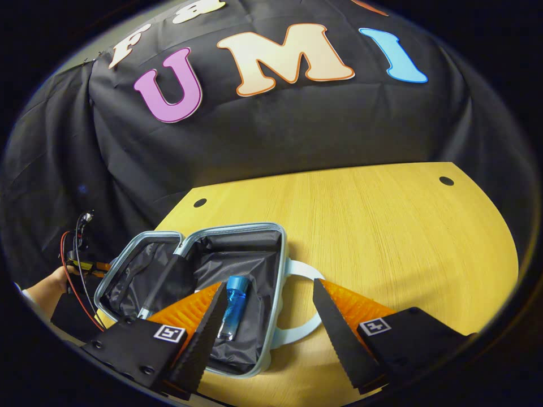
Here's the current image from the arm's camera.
In this image, the depth of pixel 239,110 is roughly 484 mm.
The image puts the blue skin care bottle located at 235,305 at a depth of 233 mm.
The scene depth at pixel 196,225 is 502 mm.
In camera coordinates, pixel 220,137 has a depth of 549 mm.
The estimated depth of pixel 243,94 from the camera is 448 mm.
Measured from the camera, the farther of pixel 220,172 and pixel 294,302 is pixel 220,172.
The distance between the camera and pixel 176,210 comes out to 613 mm.
The distance from pixel 176,210 to the blue skin care bottle located at 235,305 is 508 mm.
